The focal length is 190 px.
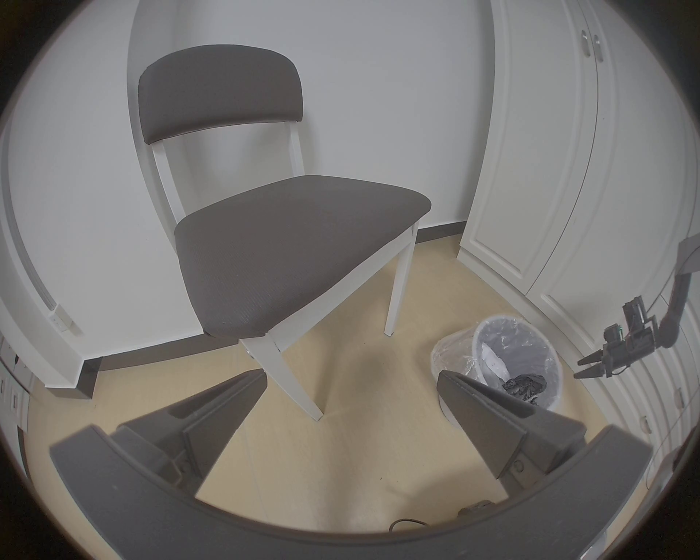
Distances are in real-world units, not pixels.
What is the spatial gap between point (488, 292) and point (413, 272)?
0.364 meters

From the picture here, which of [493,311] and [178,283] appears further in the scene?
[493,311]

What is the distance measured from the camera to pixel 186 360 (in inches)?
19.63

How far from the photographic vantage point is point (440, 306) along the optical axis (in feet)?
2.252

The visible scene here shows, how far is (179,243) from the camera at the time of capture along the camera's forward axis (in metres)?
0.216

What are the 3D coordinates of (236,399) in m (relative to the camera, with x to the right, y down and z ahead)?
(-0.049, 0.051, 0.065)

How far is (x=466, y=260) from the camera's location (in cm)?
86.3

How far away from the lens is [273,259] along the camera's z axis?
0.543ft

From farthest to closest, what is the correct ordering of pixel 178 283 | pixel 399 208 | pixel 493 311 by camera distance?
pixel 493 311
pixel 178 283
pixel 399 208

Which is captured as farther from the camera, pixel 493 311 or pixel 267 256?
pixel 493 311

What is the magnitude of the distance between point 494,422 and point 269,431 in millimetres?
536

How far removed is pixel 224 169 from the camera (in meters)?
0.482

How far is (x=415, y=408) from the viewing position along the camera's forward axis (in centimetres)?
42.3

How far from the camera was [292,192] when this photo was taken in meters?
0.326

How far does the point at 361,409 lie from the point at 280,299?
0.441 metres

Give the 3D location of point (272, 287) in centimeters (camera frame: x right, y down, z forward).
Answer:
(-5.9, 0.5, 13.9)

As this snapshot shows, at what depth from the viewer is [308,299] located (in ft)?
0.499

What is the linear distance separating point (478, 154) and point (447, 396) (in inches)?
48.56

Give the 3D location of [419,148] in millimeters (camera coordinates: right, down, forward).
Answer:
(302, -568, 683)

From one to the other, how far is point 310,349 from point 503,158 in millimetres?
980

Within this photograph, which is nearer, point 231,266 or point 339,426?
point 231,266

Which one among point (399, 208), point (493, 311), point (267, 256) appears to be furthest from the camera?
point (493, 311)

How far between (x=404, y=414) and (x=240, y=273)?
0.499 m
